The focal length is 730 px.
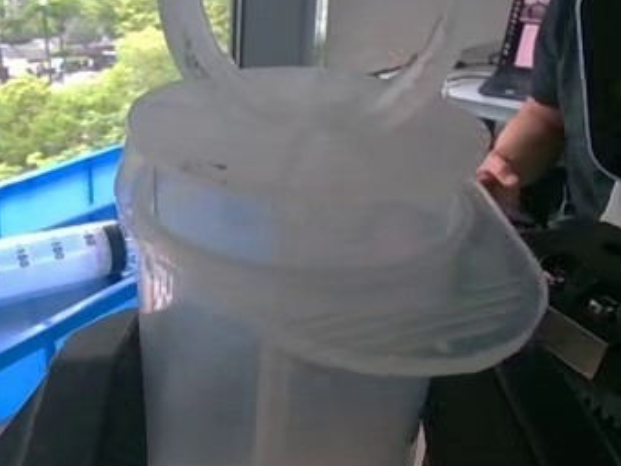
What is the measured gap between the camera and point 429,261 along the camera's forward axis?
0.082 metres

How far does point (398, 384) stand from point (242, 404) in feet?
0.057

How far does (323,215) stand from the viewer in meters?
0.076

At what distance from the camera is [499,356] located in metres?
0.080

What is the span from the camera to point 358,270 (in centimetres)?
7.8

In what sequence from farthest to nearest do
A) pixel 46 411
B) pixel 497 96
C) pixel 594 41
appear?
pixel 497 96 > pixel 594 41 > pixel 46 411

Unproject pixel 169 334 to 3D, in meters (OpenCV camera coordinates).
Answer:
(-0.016, 0.012, 0.081)

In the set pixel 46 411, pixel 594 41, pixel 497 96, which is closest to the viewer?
pixel 46 411

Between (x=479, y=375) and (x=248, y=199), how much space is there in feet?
0.107

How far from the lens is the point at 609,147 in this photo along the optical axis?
13.6 centimetres

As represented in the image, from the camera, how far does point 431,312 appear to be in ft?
0.268

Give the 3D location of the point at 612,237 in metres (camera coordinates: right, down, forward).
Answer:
(0.058, 0.001, 0.149)

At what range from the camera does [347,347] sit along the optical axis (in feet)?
0.252

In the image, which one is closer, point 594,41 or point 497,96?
point 594,41

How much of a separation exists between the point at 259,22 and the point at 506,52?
1.086 ft

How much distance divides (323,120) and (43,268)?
0.460 m

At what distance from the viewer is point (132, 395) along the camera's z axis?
0.084 meters

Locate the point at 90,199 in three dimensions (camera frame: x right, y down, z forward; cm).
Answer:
(-19.5, -3.0, 64.6)

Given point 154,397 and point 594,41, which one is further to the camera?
point 594,41

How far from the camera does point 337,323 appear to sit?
0.254 ft

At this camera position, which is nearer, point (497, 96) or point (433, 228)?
point (433, 228)

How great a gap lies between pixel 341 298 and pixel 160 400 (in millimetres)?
27

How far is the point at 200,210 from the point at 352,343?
21 mm
